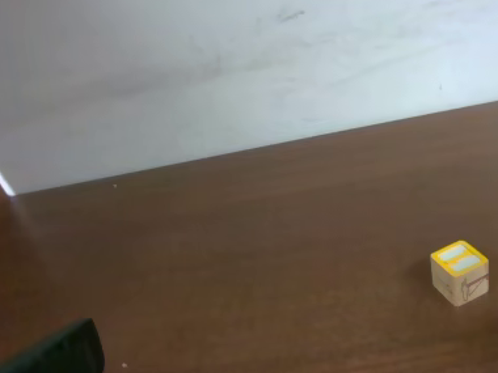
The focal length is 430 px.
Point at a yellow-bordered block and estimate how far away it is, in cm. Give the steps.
Position in the image: (459, 261)
Endpoints: (434, 285), (487, 259)
Apparent size = sqrt((487 - 434)**2 + (285 - 259)**2) = 59 px
True size ~ 4.4 cm
Depth = focal length * true size / apparent size = 430 * 4.4 / 59 = 32.1 cm
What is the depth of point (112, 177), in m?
0.670
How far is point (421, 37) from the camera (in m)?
0.562
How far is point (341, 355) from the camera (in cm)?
29.2
